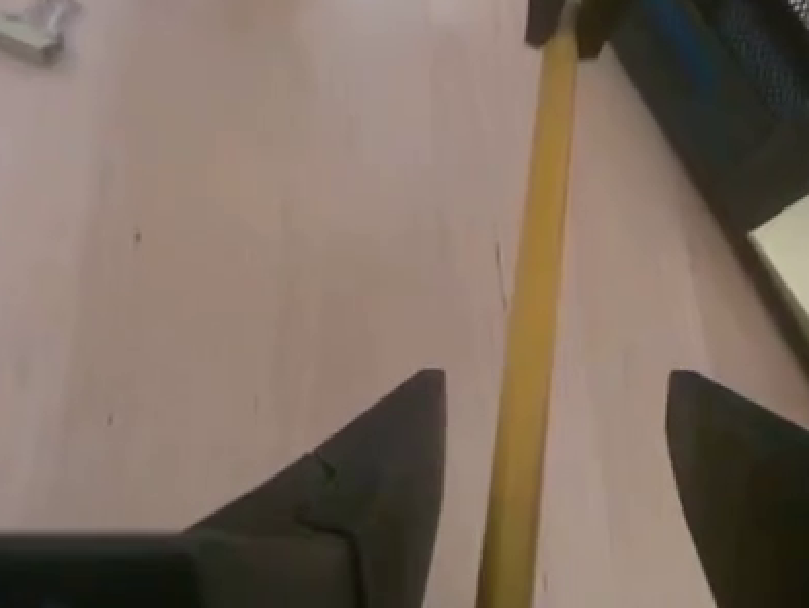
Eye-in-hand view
For the fingers to line up with the black organizer seen at (748, 44), the hand should shift 92 mm right.
The fingertips would come level with the black organizer seen at (748, 44) after a forward move of 182 mm.
On the wrist cam picture, the black organizer seen at (748, 44) is away from where the fingers aim, vertically, by 58 mm up.
